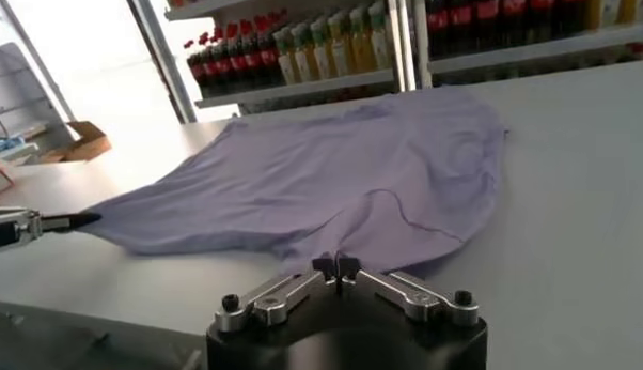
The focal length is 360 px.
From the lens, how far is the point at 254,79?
142.0 centimetres

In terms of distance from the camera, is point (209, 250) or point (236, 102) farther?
point (236, 102)

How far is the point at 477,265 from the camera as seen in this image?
0.30 meters

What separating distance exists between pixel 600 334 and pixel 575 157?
9.30 inches

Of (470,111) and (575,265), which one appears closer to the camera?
(575,265)

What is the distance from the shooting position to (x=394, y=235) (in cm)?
34.9

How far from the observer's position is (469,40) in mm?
1093

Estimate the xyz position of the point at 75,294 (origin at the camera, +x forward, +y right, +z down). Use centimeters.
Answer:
(40.8, -28.4, 12.6)

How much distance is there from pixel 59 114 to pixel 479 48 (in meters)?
3.29

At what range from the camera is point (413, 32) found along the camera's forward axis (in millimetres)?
1105

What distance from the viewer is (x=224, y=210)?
0.48 meters

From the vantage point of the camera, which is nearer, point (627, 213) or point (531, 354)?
point (531, 354)

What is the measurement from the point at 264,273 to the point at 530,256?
0.810 feet

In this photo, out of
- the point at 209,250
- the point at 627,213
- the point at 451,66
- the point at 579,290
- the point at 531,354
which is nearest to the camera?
the point at 531,354

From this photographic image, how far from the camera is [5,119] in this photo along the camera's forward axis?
2.79m

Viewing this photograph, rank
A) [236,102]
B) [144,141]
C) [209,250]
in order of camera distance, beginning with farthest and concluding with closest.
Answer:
[236,102], [144,141], [209,250]

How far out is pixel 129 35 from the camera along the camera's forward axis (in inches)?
91.80

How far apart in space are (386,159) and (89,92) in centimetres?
304.7

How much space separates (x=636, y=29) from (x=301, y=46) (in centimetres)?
97.2

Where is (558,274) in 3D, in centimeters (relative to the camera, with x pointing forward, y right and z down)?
(27.5, 18.7, 7.1)

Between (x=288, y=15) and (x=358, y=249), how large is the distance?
1.43 metres

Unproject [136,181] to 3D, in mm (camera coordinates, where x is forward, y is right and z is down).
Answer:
(684, -357, -7)

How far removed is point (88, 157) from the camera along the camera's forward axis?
2660mm
